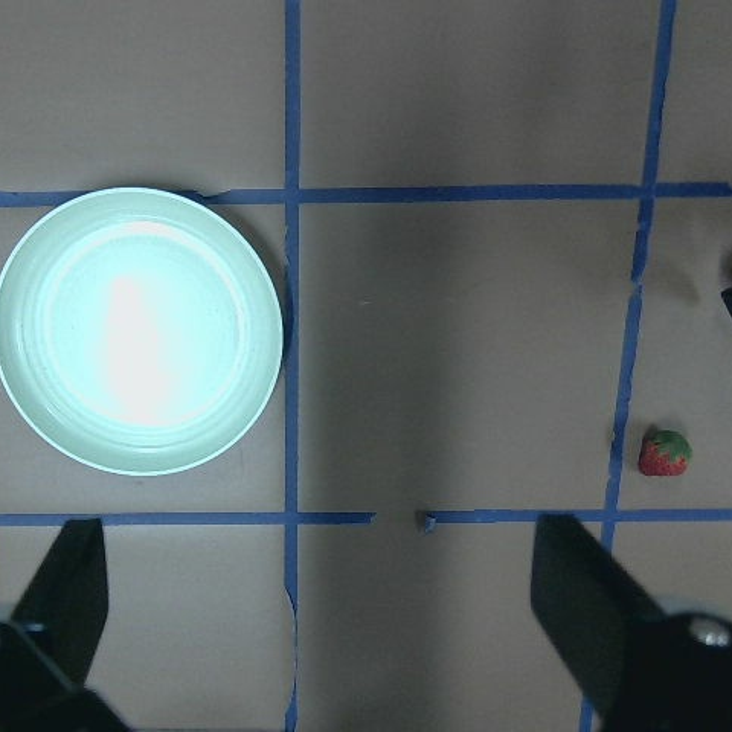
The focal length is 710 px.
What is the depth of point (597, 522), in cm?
53.3
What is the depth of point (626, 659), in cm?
10.7
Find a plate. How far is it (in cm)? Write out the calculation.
Pixel: (138, 319)
Edge pixels: (136, 188), (136, 475)
Size in the image = 475 − 188 = 287 px
Actual size ≈ 19.8 cm
Distance from the camera = focal length × actual size ÷ size in the image = 710 × 19.8 ÷ 287 = 49.0 cm
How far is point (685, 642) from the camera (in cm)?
9.8
